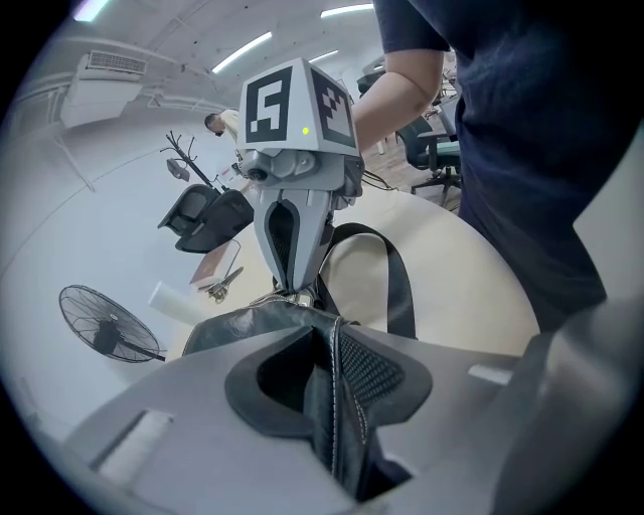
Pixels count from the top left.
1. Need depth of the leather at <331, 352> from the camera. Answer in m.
0.098 meters
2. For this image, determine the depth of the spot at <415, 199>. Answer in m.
0.269 meters
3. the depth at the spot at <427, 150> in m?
0.843 meters
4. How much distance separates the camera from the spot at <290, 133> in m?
0.081 meters
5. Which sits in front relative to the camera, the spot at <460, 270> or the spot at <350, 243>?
The spot at <460, 270>
